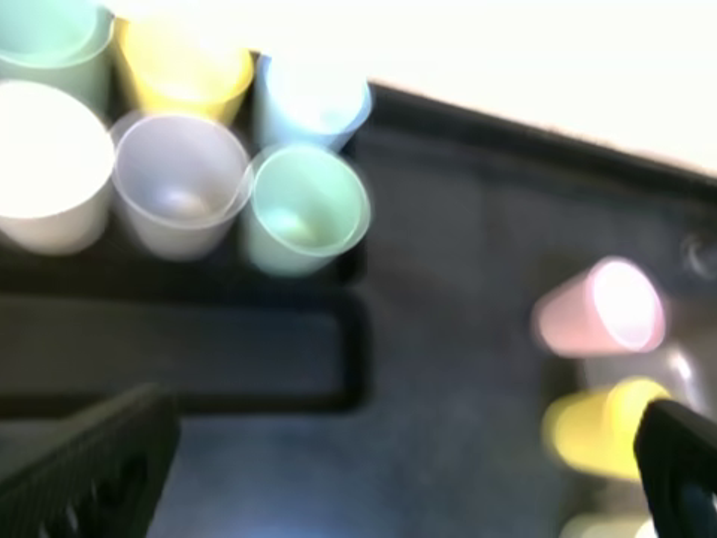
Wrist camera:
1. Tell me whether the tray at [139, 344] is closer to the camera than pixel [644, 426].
No.
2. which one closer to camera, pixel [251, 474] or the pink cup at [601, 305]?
Pixel [251, 474].
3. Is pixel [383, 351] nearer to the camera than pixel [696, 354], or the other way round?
Pixel [383, 351].
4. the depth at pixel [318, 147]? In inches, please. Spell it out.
Thirteen inches.
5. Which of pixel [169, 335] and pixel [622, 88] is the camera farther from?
Pixel [622, 88].
